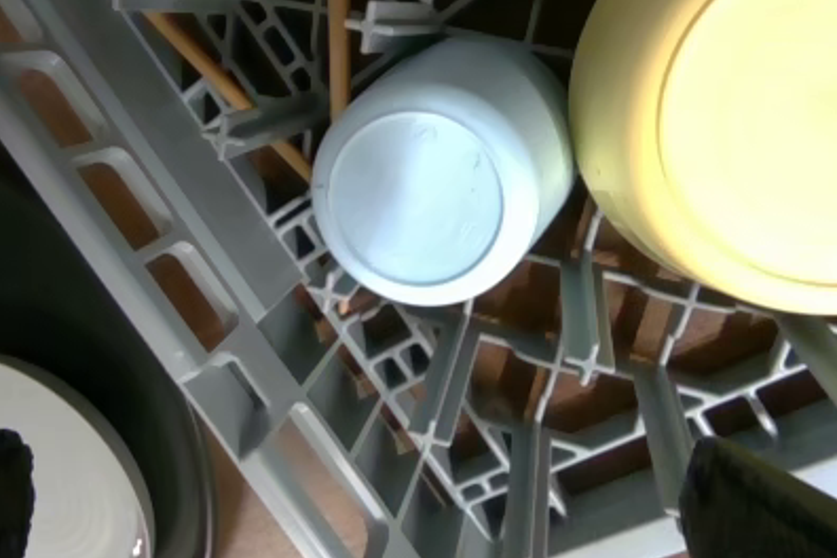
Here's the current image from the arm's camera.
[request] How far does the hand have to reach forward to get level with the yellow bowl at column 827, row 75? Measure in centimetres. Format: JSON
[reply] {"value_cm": 7.9}
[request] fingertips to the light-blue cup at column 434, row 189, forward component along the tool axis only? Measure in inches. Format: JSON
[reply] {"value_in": 3.3}
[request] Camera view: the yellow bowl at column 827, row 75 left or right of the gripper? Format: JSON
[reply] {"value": "right"}
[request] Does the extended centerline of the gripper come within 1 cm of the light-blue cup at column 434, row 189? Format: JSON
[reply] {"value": false}
